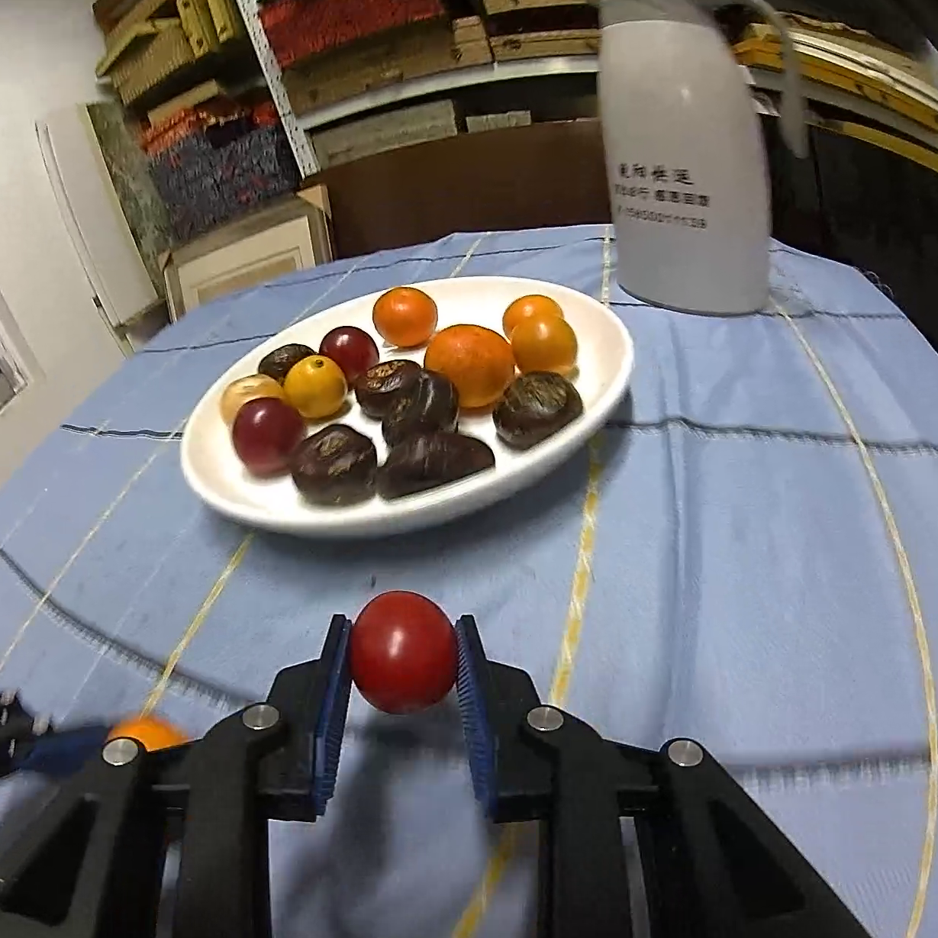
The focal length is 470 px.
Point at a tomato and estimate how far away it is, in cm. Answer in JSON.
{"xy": [403, 643], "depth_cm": 10.7}
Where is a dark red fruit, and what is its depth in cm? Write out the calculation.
Location: (268, 427)
Opposite edges: (247, 468), (282, 402)
Size in pixels = √((282 - 247)² + (468 - 402)²) = 75 px
Actual size ≈ 3.8 cm
Distance from the camera = focal length × actual size / size in pixels = 470 × 3.8 / 75 = 23.8 cm
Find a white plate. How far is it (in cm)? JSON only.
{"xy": [200, 454], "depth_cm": 24.0}
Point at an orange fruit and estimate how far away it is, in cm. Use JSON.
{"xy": [403, 313], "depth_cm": 29.3}
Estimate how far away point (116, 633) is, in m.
0.205
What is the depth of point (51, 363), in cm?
104.6
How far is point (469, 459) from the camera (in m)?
0.166
